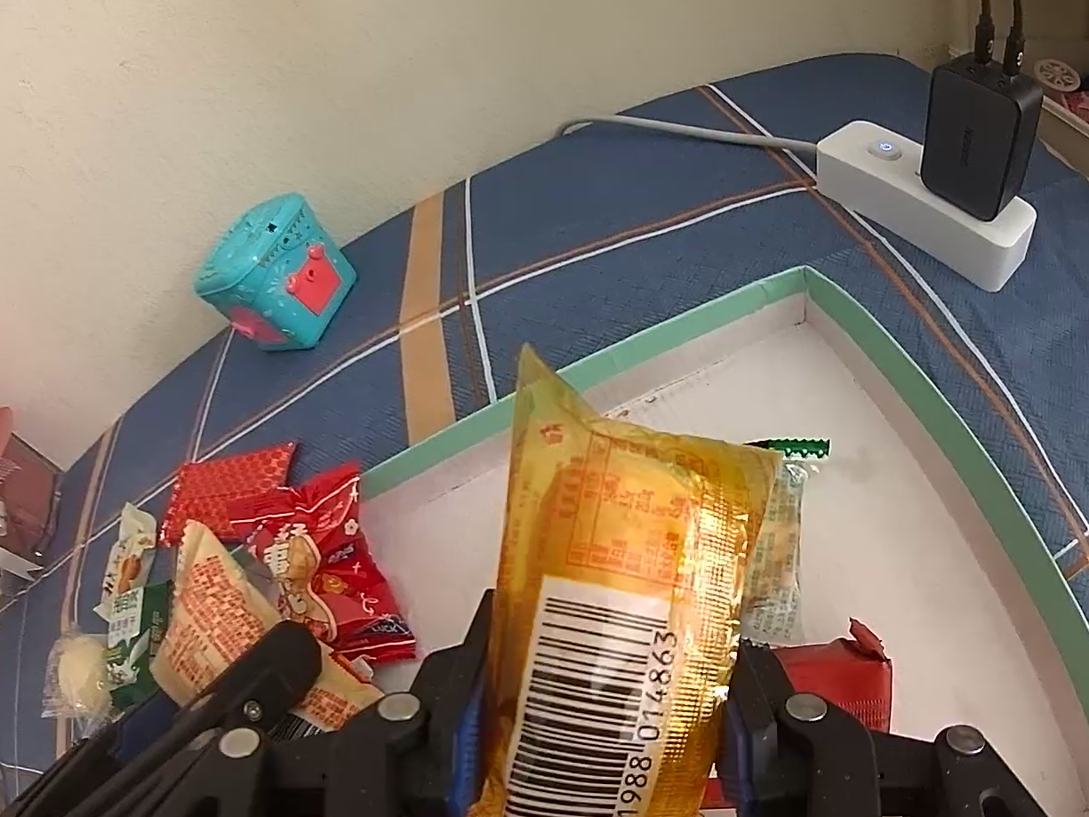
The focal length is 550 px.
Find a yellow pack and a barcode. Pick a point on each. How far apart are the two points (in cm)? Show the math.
Yellow pack: at (631, 526), depth ≈ 8.7 cm
Barcode: at (582, 763), depth ≈ 7.9 cm
Difference across the image ≈ 3.9 cm
Depth difference = 8.7 − 7.9 = 0.8 cm
Total distance = √(difference across the image² + depth difference²) = √(3.9² + 0.8²) = 4.0 cm
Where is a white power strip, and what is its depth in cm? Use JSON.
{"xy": [868, 169], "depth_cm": 21.3}
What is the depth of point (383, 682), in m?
0.191
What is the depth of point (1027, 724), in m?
0.117
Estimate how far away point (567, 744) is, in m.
0.079
